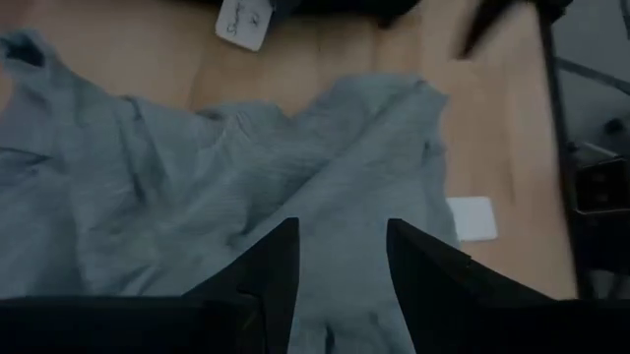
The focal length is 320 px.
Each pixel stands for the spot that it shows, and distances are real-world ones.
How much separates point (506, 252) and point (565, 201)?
8.9 centimetres

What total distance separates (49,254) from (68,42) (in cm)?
14.0

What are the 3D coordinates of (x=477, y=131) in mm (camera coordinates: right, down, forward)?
(147, -45, 289)

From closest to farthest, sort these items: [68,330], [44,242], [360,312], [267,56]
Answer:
[68,330] → [44,242] → [360,312] → [267,56]

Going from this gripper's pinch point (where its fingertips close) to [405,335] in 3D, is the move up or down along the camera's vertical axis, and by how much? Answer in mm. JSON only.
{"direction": "down", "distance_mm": 84}

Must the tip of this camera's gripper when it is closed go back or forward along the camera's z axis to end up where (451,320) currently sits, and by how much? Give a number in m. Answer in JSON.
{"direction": "back", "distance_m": 0.044}

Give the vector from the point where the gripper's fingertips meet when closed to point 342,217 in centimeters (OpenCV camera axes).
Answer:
(0.6, 0.6, 10.1)

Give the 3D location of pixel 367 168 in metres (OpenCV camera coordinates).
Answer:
(0.034, -0.008, 0.218)

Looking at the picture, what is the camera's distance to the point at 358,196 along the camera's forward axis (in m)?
0.216

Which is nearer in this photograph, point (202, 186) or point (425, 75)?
point (202, 186)

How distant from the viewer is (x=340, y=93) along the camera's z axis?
0.234 m

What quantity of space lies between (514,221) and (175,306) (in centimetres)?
30.4

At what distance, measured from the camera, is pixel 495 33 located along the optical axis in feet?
1.091

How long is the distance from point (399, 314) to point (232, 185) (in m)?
0.137

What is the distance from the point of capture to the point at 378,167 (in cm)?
22.2

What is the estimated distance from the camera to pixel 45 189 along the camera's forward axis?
168 mm

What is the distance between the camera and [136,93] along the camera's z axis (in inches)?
8.35

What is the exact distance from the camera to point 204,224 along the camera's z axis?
0.185 meters

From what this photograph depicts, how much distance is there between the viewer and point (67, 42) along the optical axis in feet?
0.685

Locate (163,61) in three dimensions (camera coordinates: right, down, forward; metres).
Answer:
(-0.108, -0.084, 0.224)

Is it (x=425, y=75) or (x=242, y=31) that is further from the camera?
(x=425, y=75)

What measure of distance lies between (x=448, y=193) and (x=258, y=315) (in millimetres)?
236

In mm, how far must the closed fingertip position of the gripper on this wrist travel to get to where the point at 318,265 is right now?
97

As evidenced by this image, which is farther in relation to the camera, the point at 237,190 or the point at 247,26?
the point at 247,26

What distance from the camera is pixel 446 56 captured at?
0.995 ft

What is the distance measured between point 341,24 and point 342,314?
0.769 feet

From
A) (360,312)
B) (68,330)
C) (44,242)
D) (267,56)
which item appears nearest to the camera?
(68,330)
